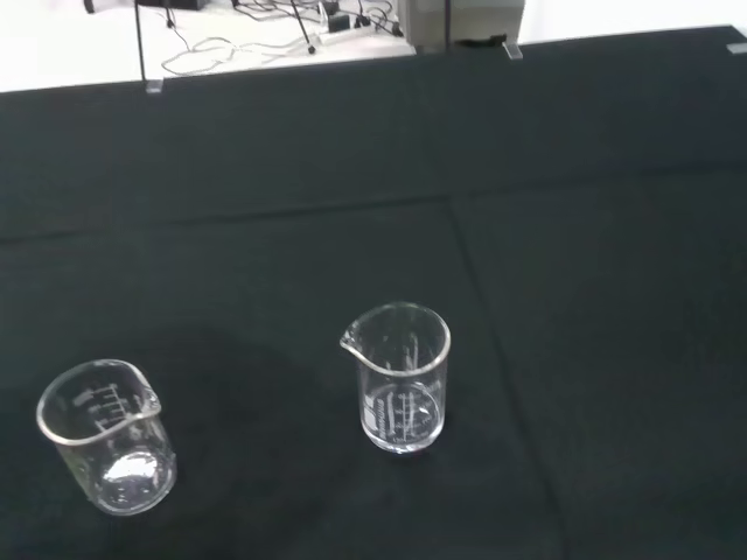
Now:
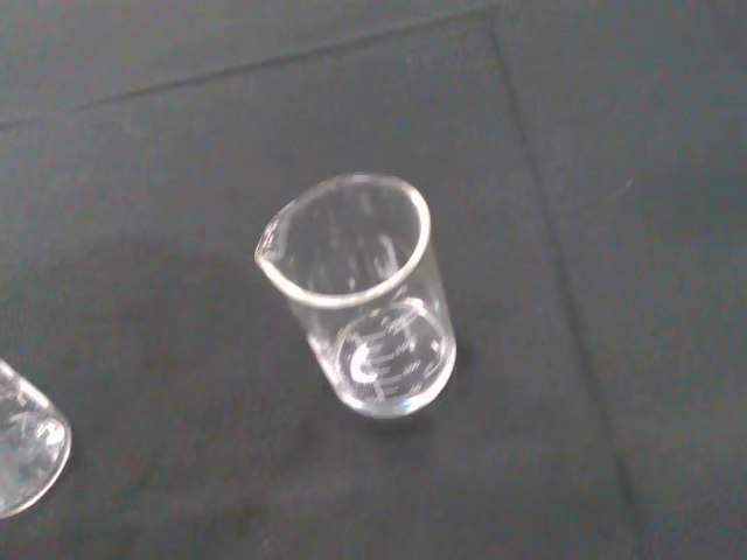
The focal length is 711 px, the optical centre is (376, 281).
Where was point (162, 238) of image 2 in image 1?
[224, 327]
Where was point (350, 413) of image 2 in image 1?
[379, 450]
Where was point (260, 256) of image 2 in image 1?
[343, 341]
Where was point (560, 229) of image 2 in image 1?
[502, 341]
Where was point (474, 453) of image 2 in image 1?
[459, 475]
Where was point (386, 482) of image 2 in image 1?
[405, 491]
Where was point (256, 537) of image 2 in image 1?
[322, 524]
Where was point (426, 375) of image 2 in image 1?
[431, 424]
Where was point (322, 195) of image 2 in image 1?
[382, 309]
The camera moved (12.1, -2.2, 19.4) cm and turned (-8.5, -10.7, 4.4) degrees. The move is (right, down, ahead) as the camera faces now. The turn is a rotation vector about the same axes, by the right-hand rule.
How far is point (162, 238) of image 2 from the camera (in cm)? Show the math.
Same point in image 1: (224, 327)
Lens distortion: small
Without the rotation = (224, 327) rotated by (8.5, 10.7, -4.4) degrees = (359, 228)
Shift in x = 359 - 162 = 197 px
Pixels from centre = 359 - 376 = -17 px
Depth = (focal length × move right - pixels from centre × move ahead) / shift = (711 × 12.1 - (-17) × 19.4) / 197 = (8603.1 - (-329.8)) / 197 = 8932.9 / 197 = 45.3 cm
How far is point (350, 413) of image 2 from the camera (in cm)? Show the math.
Same point in image 1: (379, 450)
Lens distortion: small
Without the rotation = (379, 450) rotated by (8.5, 10.7, -4.4) degrees = (521, 338)
Shift in x = 521 - 350 = 171 px
Pixels from centre = 521 - 376 = 145 px
Depth = (focal length × move right - pixels from centre × move ahead) / shift = (711 × 12.1 - 145 × 19.4) / 171 = (8603.1 - 2813) / 171 = 5790.1 / 171 = 33.9 cm
